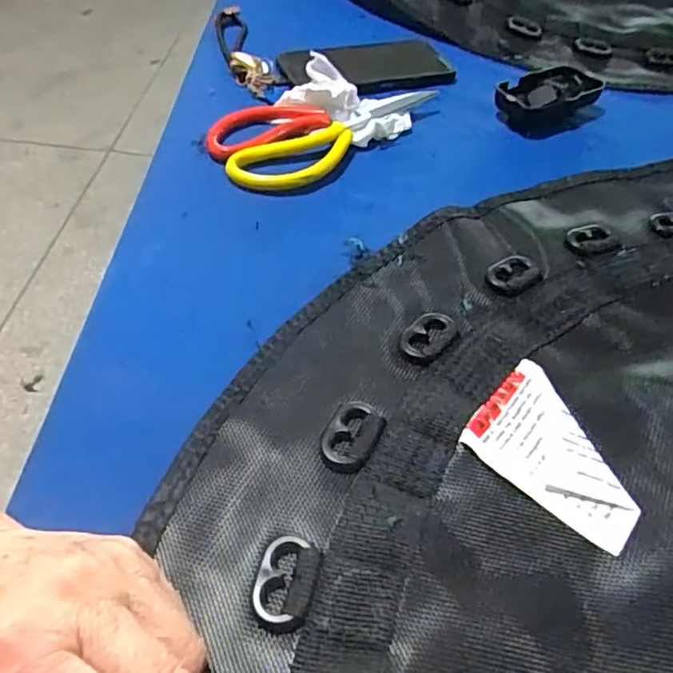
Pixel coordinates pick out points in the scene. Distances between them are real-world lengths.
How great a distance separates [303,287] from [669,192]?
0.320 metres

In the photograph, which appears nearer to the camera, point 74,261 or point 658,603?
point 658,603

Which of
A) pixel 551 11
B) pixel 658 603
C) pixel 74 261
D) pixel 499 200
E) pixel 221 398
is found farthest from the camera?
pixel 74 261

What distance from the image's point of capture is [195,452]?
316mm

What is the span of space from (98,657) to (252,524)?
102 mm

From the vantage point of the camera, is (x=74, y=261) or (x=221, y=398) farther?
(x=74, y=261)

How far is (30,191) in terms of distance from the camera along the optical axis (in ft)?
5.266

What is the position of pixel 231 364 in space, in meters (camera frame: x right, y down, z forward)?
(-0.061, 0.016, 0.358)

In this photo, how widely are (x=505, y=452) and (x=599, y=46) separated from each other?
567 millimetres

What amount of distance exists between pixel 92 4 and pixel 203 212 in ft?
7.997

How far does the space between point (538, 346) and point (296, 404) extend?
5.99 inches

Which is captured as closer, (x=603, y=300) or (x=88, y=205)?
(x=603, y=300)

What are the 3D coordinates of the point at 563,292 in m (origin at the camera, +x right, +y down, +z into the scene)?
(0.150, -0.029, 0.409)

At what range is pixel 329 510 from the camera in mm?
296

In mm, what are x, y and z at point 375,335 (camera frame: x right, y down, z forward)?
(23, -1, 373)

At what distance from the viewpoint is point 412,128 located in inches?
21.38

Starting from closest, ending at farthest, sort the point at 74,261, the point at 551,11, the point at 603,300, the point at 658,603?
the point at 658,603 → the point at 603,300 → the point at 551,11 → the point at 74,261

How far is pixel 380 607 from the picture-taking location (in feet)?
0.880

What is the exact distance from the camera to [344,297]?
15.67 inches

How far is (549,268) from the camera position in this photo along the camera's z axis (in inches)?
16.73

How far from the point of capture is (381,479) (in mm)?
308

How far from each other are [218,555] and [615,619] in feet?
0.583

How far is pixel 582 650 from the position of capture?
0.264 metres
